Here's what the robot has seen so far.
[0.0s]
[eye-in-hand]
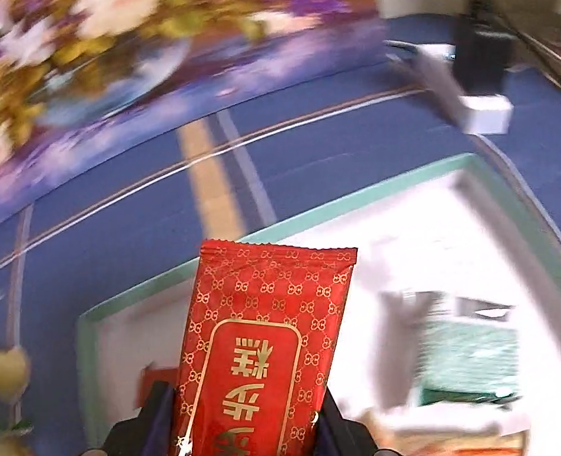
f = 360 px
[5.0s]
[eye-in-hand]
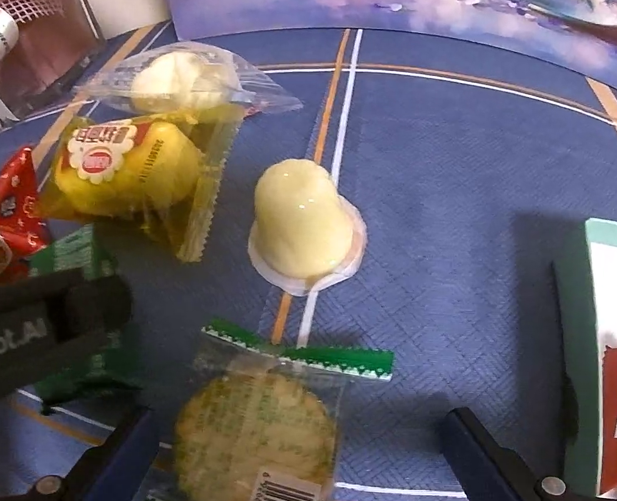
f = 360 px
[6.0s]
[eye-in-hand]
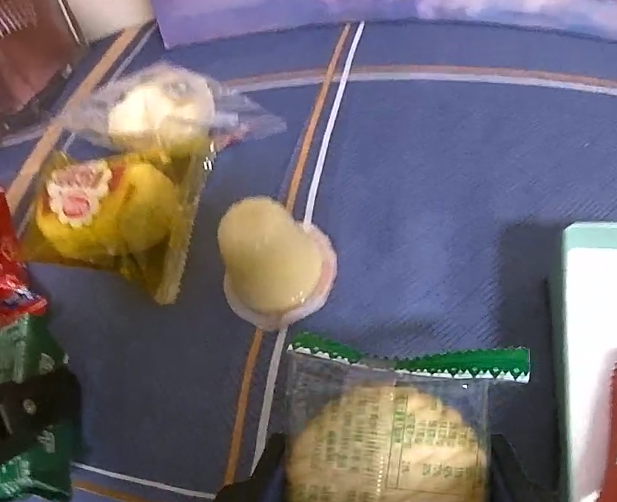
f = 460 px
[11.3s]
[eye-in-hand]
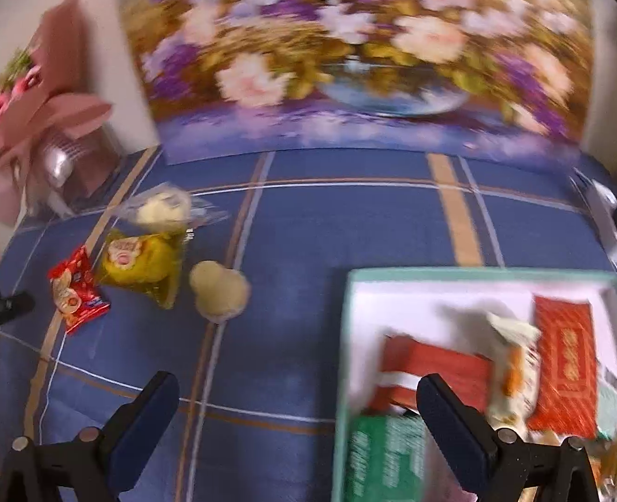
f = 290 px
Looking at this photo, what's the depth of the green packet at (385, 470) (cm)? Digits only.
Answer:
11.3
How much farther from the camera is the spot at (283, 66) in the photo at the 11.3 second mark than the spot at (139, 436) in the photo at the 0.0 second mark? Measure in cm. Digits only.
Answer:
19.6
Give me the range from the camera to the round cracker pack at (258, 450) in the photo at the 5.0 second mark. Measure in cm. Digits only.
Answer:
8.8
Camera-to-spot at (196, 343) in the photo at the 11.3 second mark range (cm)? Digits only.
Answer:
20.3
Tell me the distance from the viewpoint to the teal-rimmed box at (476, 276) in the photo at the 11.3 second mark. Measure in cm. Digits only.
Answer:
18.5
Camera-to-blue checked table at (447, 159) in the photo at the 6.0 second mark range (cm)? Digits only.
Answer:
19.9
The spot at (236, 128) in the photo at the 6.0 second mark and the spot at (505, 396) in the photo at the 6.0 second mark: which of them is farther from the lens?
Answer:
spot at (236, 128) in the photo at the 6.0 second mark
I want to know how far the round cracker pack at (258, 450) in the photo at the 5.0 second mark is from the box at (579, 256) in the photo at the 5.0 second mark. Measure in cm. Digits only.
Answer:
12.6
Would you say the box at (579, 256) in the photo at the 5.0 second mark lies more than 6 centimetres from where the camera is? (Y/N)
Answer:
Y
